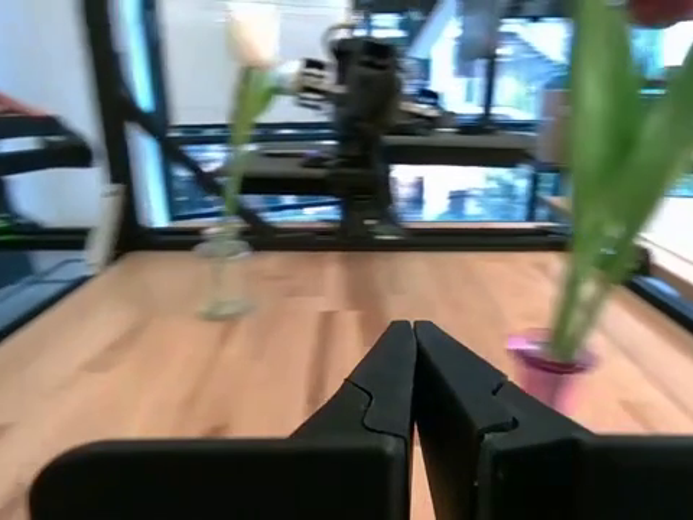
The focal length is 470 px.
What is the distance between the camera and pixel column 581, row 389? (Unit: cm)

40.3 centimeters.

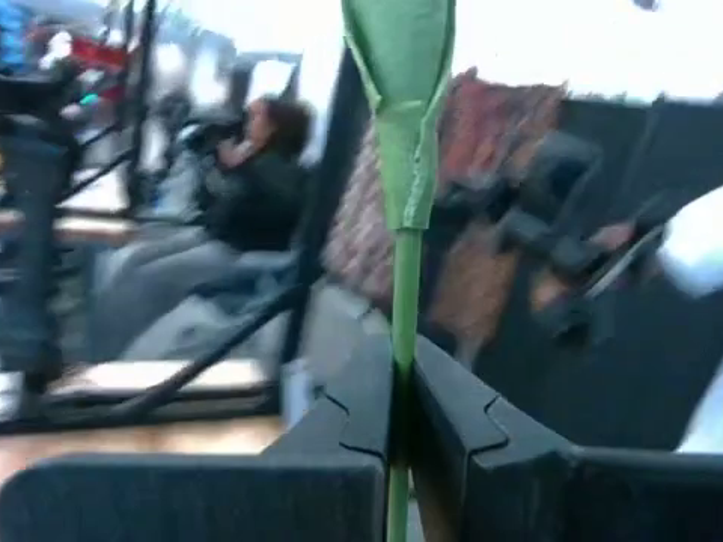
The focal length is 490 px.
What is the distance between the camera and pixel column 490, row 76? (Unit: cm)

265.6 centimeters.

